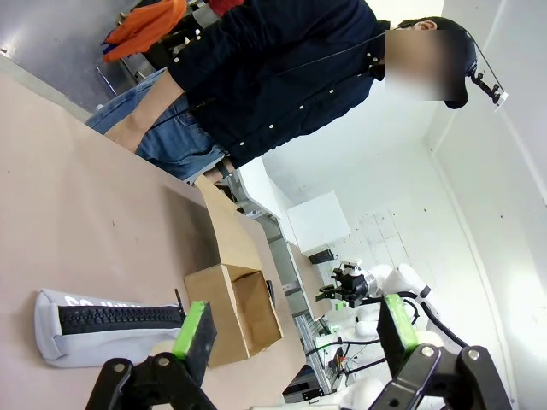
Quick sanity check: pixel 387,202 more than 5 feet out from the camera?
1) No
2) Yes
2
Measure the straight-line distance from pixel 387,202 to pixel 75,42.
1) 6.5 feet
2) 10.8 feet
2
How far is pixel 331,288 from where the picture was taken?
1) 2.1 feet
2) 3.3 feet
2
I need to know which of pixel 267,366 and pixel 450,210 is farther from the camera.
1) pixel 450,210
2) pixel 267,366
1
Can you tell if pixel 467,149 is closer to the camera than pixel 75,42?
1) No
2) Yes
1
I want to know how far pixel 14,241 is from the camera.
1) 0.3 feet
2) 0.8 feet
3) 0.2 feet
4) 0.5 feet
2
